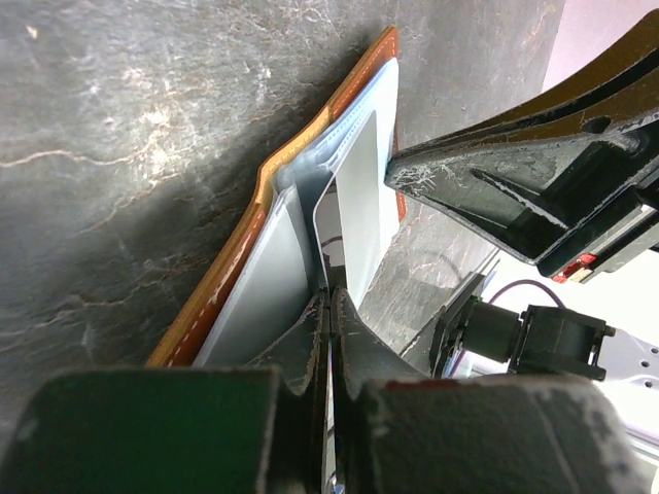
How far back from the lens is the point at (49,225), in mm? 75
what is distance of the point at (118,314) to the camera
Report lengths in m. 0.093
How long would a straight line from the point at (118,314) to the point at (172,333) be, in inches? 0.6
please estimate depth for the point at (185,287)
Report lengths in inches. 4.3
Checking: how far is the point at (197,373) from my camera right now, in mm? 34
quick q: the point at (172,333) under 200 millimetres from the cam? Yes.
